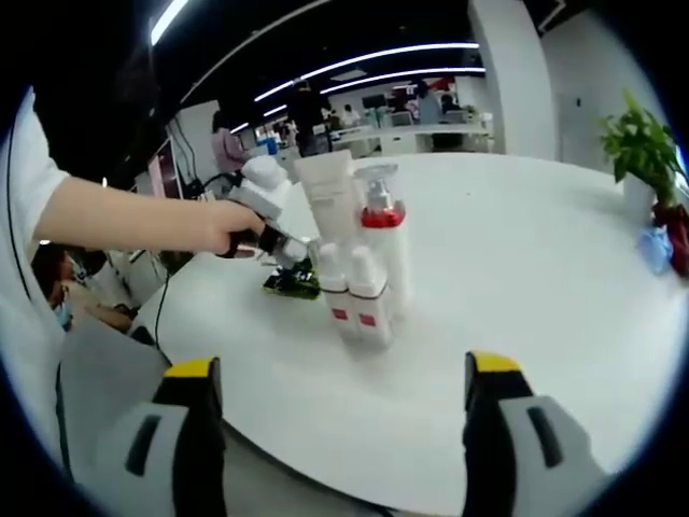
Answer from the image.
the sachet at <291, 284> distance from viewpoint (meters): 0.343
range to the tall white tube at <327, 199> (meters): 0.207
measured depth of the red collar at <382, 217> (meters): 0.191
foreground pick, the point at <525, 263> vs the point at <425, 105>: point at <525, 263>
the point at <229, 284> camera depth (meters): 0.401
measured depth of the point at <311, 294> (meters): 0.322
